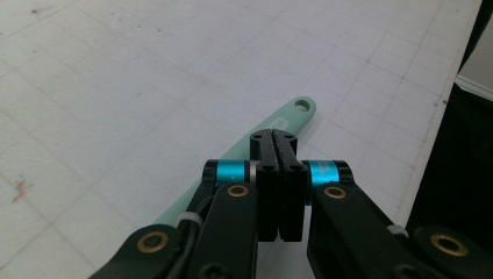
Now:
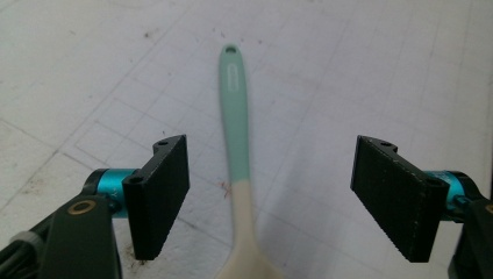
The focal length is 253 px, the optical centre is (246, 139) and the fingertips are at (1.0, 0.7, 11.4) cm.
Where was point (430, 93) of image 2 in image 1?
[350, 106]
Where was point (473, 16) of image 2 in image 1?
[434, 28]
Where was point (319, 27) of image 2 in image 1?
[236, 21]
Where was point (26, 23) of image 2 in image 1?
out of view
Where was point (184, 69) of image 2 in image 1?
[55, 48]
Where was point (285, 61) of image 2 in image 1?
[177, 51]
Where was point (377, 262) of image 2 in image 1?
out of view
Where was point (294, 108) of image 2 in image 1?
[161, 104]
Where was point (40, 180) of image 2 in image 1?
out of view
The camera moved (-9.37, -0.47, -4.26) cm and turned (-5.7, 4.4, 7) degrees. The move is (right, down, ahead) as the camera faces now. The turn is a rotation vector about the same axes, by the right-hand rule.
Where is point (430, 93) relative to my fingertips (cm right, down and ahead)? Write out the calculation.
In image 1: (350, 106)
Lens distortion: small
With the camera's turn undone = (350, 106) rotated by (5.7, -4.4, -7) degrees = (324, 70)
Parallax in x = 324 − 430 = -106 px
Pixels from centre = 324 − 246 = 78 px
Depth = (focal length × move right − pixels from centre × move ahead) ÷ parallax = (253 × (-9.37) − 78 × (-4.26)) ÷ (-106) = (-2370.61 − (-332.28)) ÷ (-106) = -2038.33 ÷ (-106) = 19.2 cm
Right of the camera = (x − centre x) × depth ÷ focal length = (430 − 246) × 19.2 ÷ 253 = 14.0 cm
Down from the camera = (y − centre y) × depth ÷ focal length = (93 − 139) × 19.2 ÷ 253 = -3.5 cm
Offset = (right, down, depth) − fingertips = (14.0, -3.5, 19.2) − (1.0, 0.7, 11.4) = (13.0, -4.2, 7.8) cm
If I closed now, would that point be between the fingertips? no
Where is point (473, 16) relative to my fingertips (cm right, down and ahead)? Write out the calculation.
In image 1: (434, 28)
Lens distortion: small
With the camera's turn undone = (434, 28) rotated by (5.7, -4.4, -7) degrees = (398, -18)
Parallax in x = 398 − 473 = -75 px
Pixels from centre = 398 − 246 = 152 px
Depth = (focal length × move right − pixels from centre × move ahead) ÷ parallax = (253 × (-9.37) − 152 × (-4.26)) ÷ (-75) = (-2370.61 − (-647.52)) ÷ (-75) = -1723.09 ÷ (-75) = 23.0 cm
Right of the camera ≈ 20.8 cm
Down from the camera ≈ -11.2 cm
Offset = (right, down, depth) − fingertips = (20.8, -11.2, 23.0) − (1.0, 0.7, 11.4) = (19.8, -11.9, 11.6) cm
If I closed now, would that point be between the fingertips? no
